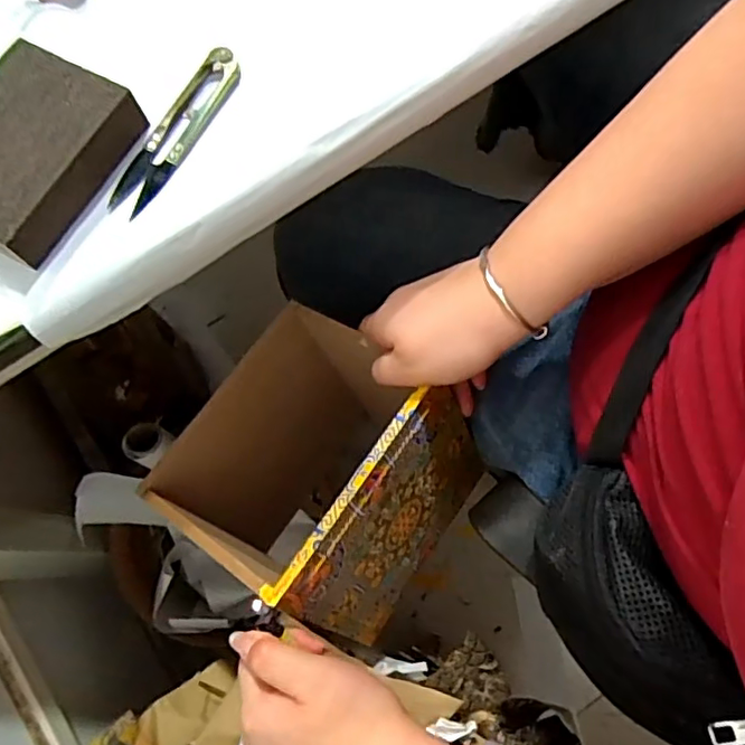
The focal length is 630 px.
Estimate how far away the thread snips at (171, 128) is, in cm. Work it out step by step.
Edges: (233, 52), (112, 211)
True span ≈ 10.2 cm
Span in the image = √((233 − 112)² + (211 − 52)²) = 200 px
Depth = focal length × true span / span in the image = 630 × 10.2 / 200 = 32.1 cm
